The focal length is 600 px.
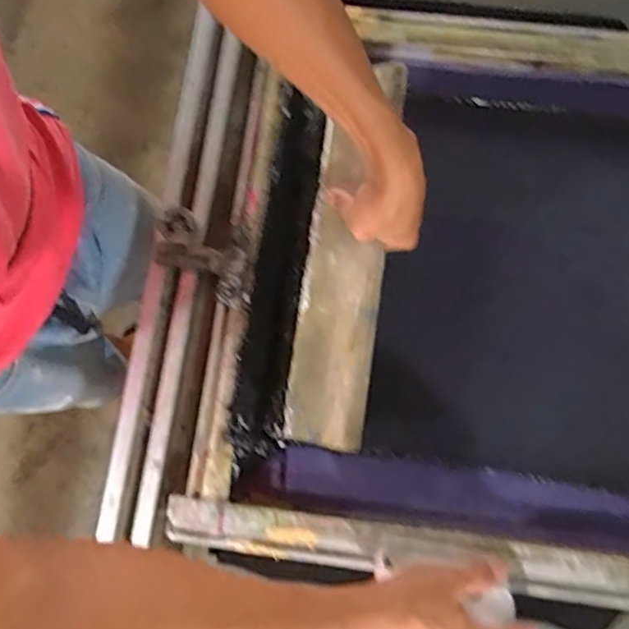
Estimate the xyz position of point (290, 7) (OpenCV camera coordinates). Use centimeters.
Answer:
(-1.7, -21.6, 41.1)

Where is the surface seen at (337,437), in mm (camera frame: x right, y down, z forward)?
(21, 108, 534)

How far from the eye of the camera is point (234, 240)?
59.8cm

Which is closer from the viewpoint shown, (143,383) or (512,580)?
(512,580)

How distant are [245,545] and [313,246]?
0.285 meters

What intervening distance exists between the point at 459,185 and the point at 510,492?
1.081 feet

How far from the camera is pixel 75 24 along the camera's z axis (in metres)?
1.391

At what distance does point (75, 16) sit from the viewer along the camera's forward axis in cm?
138.8

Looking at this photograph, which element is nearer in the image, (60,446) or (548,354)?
(548,354)

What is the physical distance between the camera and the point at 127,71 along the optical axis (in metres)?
1.414

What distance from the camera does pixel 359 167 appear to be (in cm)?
56.0

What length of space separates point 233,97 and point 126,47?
0.960 m

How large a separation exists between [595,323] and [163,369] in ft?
1.452

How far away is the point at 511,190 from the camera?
648mm

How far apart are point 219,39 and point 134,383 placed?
1.217ft

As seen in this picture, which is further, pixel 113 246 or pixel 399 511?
pixel 113 246

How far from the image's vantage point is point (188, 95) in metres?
0.631

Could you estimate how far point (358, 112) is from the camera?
454 mm

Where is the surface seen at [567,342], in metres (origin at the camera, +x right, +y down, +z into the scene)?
(0.264, 0.029, 0.623)

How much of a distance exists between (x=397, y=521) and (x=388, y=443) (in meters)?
0.072

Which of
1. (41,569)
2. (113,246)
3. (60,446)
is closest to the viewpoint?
(41,569)

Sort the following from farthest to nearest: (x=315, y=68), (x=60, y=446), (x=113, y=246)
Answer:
(x=60, y=446) > (x=113, y=246) > (x=315, y=68)

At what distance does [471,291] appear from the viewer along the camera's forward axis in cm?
67.1
